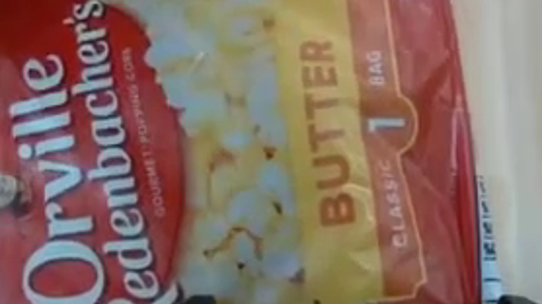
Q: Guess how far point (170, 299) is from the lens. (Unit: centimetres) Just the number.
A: 10.9
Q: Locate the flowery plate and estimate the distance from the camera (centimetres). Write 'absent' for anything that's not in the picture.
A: absent
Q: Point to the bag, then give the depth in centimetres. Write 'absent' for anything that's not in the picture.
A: (217, 215), 11.1 cm
